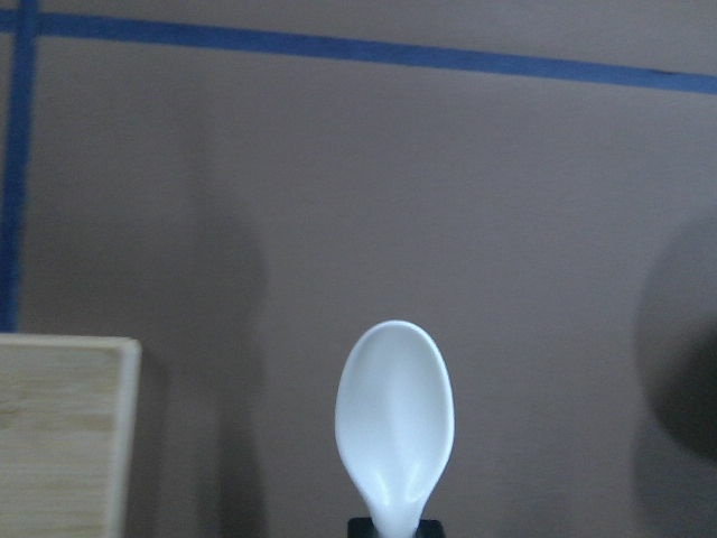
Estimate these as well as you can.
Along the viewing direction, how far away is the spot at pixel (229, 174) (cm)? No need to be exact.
It's 24 cm away.
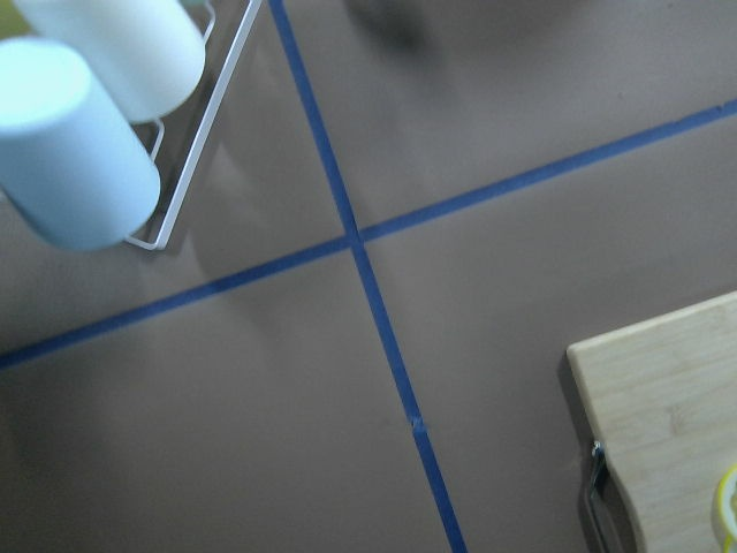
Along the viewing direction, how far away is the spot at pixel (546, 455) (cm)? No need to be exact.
It's 36 cm away.
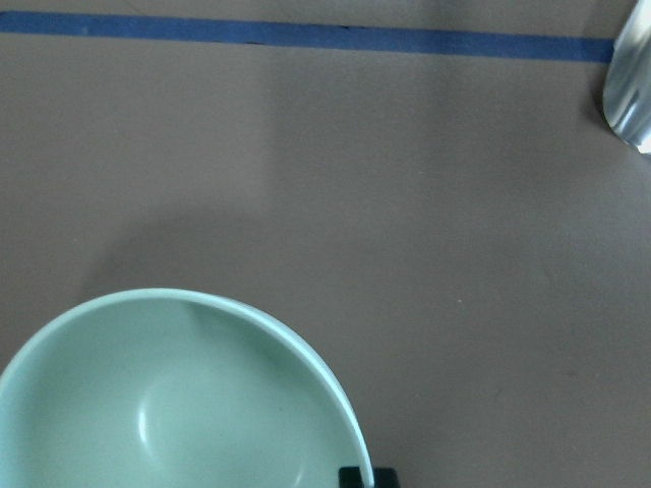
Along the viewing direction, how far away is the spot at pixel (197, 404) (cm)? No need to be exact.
It's 19 cm away.
